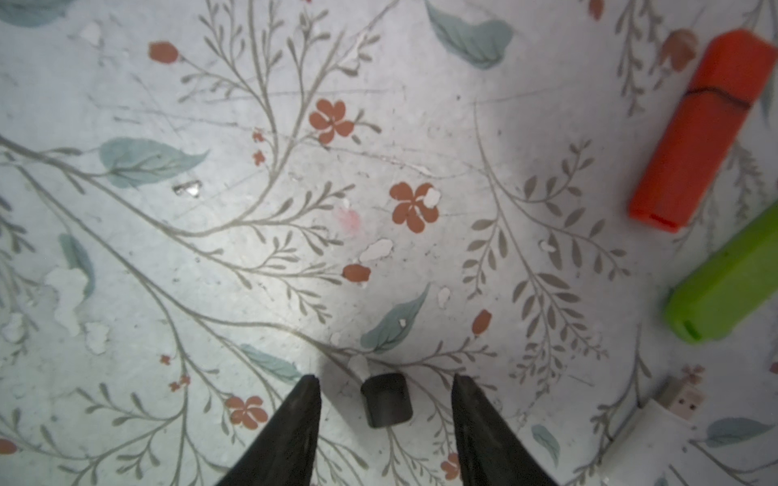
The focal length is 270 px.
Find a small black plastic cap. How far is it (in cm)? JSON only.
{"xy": [386, 399], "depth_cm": 9.8}
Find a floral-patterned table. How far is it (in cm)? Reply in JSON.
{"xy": [210, 253], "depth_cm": 9.1}
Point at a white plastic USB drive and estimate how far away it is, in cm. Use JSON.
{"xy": [656, 438], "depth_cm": 10.6}
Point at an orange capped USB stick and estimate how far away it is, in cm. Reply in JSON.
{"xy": [699, 130], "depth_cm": 8.3}
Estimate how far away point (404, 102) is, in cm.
8.4
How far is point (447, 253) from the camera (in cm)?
9.5
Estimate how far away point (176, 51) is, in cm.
7.8
